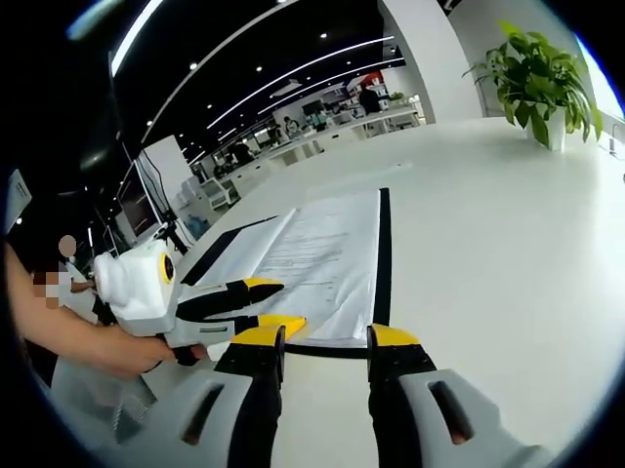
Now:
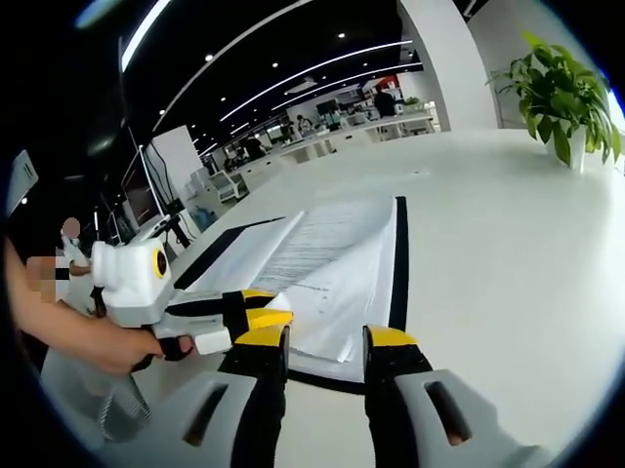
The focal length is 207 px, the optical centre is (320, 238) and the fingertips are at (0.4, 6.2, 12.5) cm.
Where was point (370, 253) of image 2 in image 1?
[357, 241]
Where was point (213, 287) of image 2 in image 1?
[216, 283]
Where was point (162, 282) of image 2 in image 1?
[170, 287]
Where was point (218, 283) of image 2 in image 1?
[220, 280]
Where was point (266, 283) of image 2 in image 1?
[265, 273]
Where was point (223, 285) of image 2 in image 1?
[224, 281]
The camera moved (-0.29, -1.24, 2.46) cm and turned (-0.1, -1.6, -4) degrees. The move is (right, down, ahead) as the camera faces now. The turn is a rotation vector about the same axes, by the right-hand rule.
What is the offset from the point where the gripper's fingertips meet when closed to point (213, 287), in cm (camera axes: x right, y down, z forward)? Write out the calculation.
In image 1: (216, 283)
Lens distortion: too large to triangulate
Depth ≈ 30.9 cm
Right of the camera ≈ -18.2 cm
Down from the camera ≈ 8.2 cm
From the fingertips = (right, down, depth) - fingertips = (-18.2, 8.2, 30.9) - (0.4, 6.2, 12.5) = (-18.6, 2.0, 18.4) cm
Between the fingers? no
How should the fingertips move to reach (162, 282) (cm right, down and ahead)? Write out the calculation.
In image 1: (170, 287)
Lens distortion: too large to triangulate
Depth ≈ 14.4 cm
Right of the camera ≈ -14.4 cm
Down from the camera ≈ 4.0 cm
From the fingertips = (right, down, depth) - fingertips = (-14.4, 4.0, 14.4) - (0.4, 6.2, 12.5) = (-14.8, -2.2, 1.9) cm
Between the fingers? no
